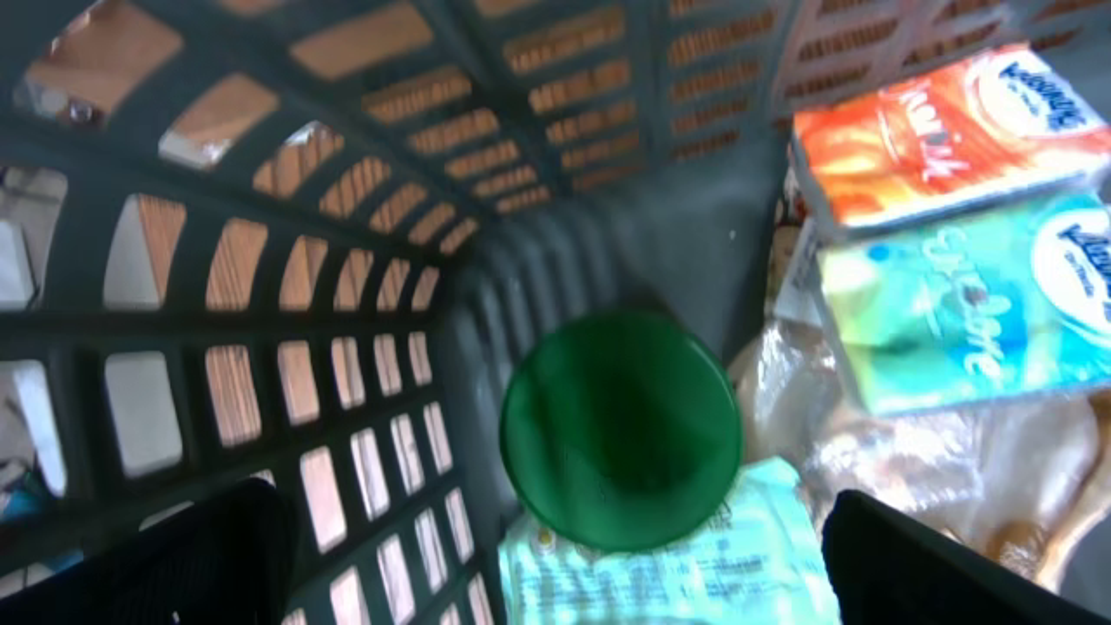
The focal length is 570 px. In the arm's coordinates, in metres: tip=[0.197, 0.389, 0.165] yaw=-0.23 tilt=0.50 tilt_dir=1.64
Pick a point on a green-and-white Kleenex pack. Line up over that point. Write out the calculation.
Green-and-white Kleenex pack: pixel (969, 296)
Where the gripper would land: (587, 444)
Error right in the picture ≈ 0.104 m
Error up in the picture ≈ 0.041 m
Picture right, in the arm's axes = (cos(yaw), sin(yaw)) = (cos(-0.23), sin(-0.23)) = (0.974, -0.228)
Picture up, in the arm's axes = (-sin(yaw), cos(yaw)) = (0.228, 0.974)
Move = error right * picture right + error up * picture up = 0.104 * (0.974, -0.228) + 0.041 * (0.228, 0.974) = (0.111, 0.016) m
New position = tip + move = (0.197, 0.389) + (0.111, 0.016) = (0.308, 0.405) m
Distance to move = sqrt(0.111^2 + 0.016^2) = 0.112 m
Lined up before moving (within 0.02 m)? 0.112 >= 0.02, so no
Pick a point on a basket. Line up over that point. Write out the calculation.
Basket: pixel (268, 150)
Where the gripper would land: (587, 444)
Error right in the picture ≈ -0.067 m
Error up in the picture ≈ 0.070 m
Picture right, in the arm's axes = (cos(yaw), sin(yaw)) = (cos(-0.23), sin(-0.23)) = (0.974, -0.228)
Picture up, in the arm's axes = (-sin(yaw), cos(yaw)) = (0.228, 0.974)
Move = error right * picture right + error up * picture up = -0.067 * (0.974, -0.228) + 0.070 * (0.228, 0.974) = (-0.049, 0.083) m
New position = tip + move = (0.197, 0.389) + (-0.049, 0.083) = (0.148, 0.472) m
Distance to move = sqrt((-0.049)^2 + 0.083^2) = 0.096 m
Lined up before moving (within 0.02 m)? 0.096 >= 0.02, so no
